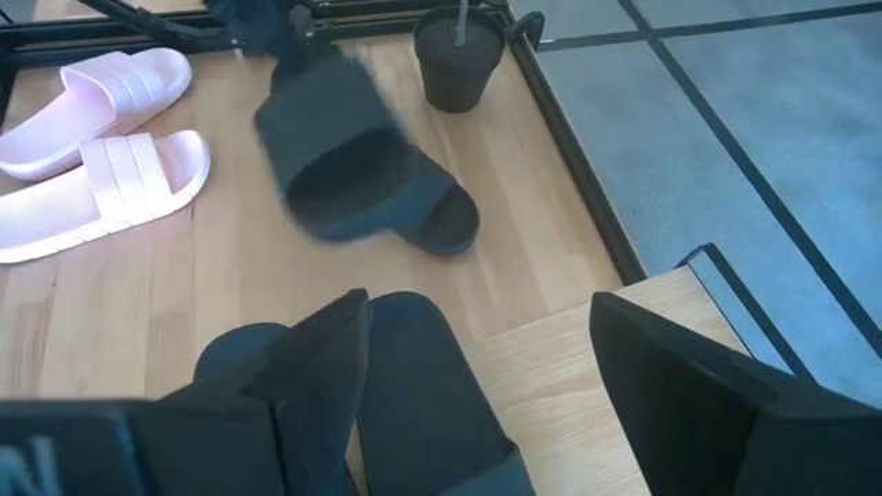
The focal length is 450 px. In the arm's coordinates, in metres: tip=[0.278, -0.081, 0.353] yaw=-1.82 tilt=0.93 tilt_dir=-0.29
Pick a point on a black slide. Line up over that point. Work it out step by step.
Black slide: at (363, 185)
Spot straight below the gripper: (440, 445)
Gap right in the picture ≈ -0.050 m
Gap up in the picture ≈ 0.125 m
Picture right, in the arm's axes = (cos(yaw), sin(yaw)) = (cos(-1.82), sin(-1.82)) = (-0.247, -0.969)
Picture up, in the arm's axes = (-sin(yaw), cos(yaw)) = (0.969, -0.247)
Move = gap right · picture right + gap up · picture up = -0.050 · (-0.247, -0.969) + 0.125 · (0.969, -0.247) = (0.133, 0.018) m
Target = tip + move = (0.278, -0.081) + (0.133, 0.018) = (0.411, -0.063) m
Distance to move = √(0.133² + 0.018²) = 0.134 m
Already lined up (within 0.02 m)? 0.134 ≥ 0.02, so no
